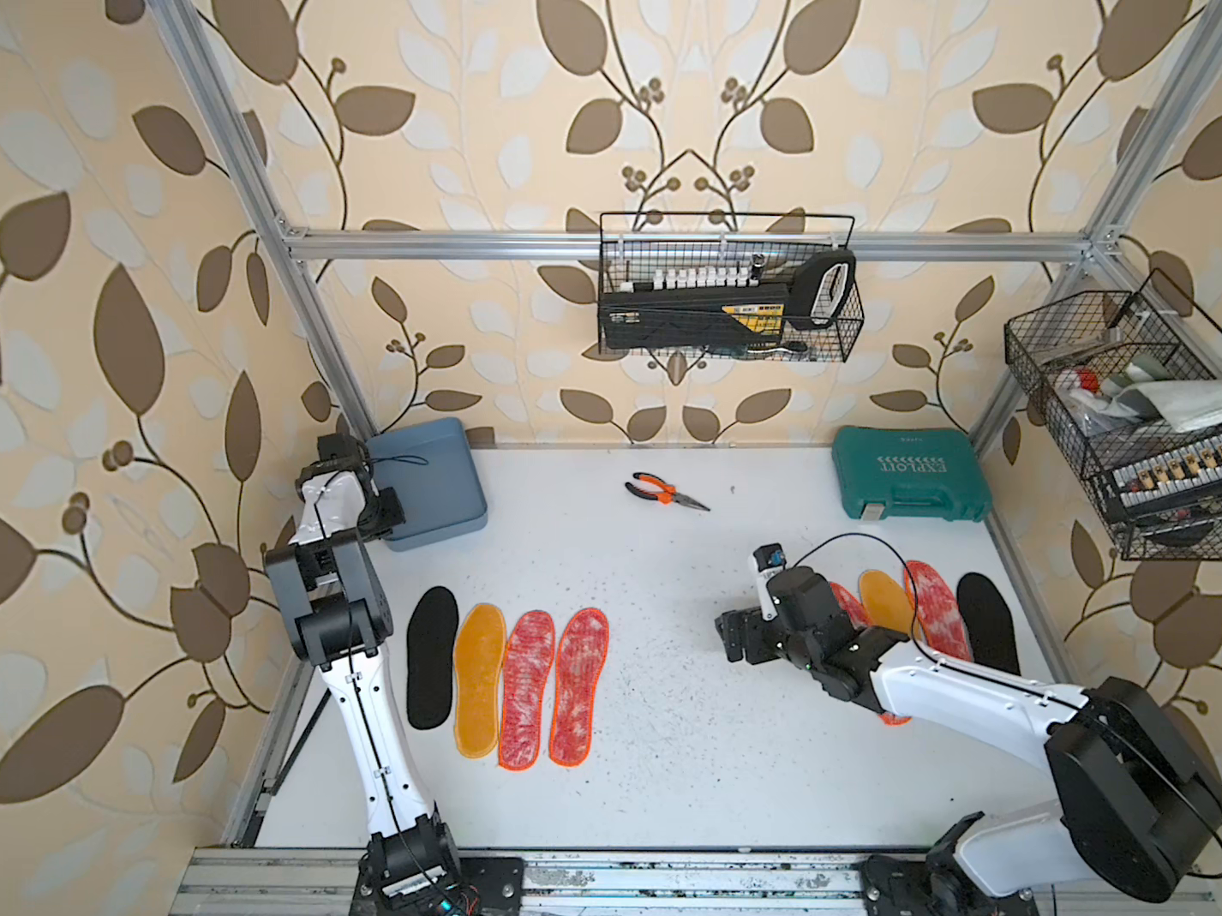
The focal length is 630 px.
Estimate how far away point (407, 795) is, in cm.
66.6
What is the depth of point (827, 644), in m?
0.685
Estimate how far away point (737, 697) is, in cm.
92.1
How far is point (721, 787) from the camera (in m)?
0.837
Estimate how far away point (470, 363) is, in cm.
112.0
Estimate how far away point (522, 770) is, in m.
0.853
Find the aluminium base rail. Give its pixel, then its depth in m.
(210, 892), 0.764 m
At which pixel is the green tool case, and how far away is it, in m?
(883, 472), 1.129 m
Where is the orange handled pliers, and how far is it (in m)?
(667, 494), 1.143 m
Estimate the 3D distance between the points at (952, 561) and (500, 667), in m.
0.769
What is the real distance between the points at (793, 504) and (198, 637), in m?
0.903
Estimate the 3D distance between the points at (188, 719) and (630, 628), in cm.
58.7
